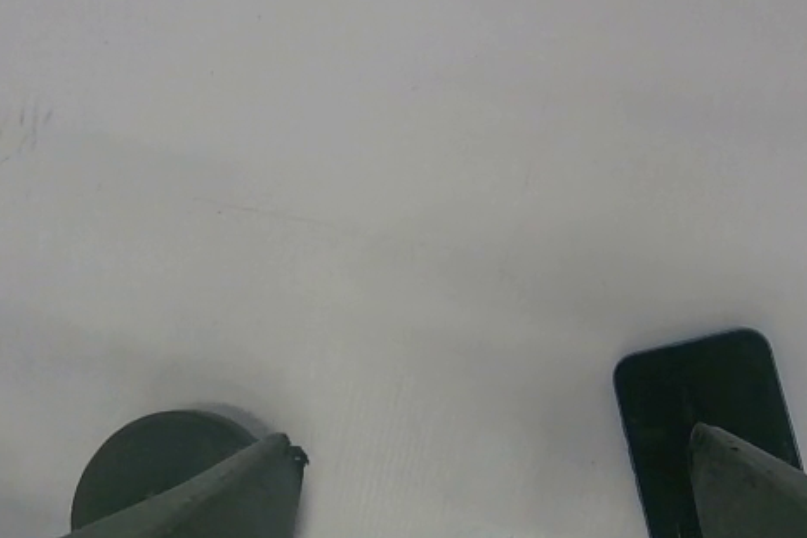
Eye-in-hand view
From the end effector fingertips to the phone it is 18.4 cm.
